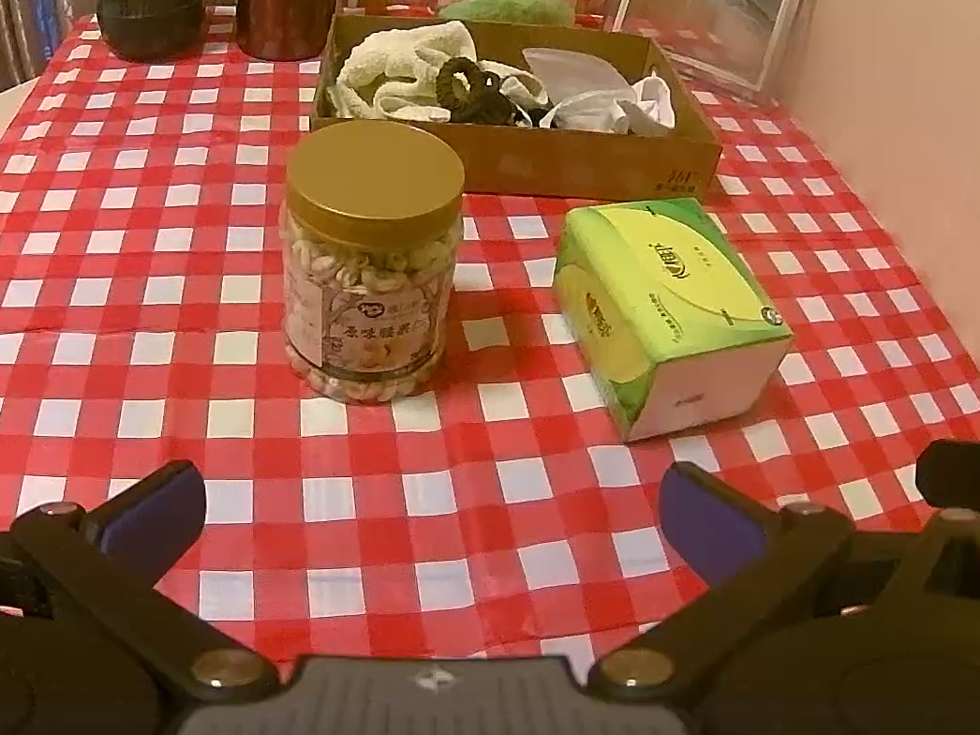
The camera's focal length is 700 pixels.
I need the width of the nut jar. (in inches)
Around 3.6 inches

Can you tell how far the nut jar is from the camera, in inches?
Around 13.6 inches

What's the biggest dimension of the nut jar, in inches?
Around 6.4 inches

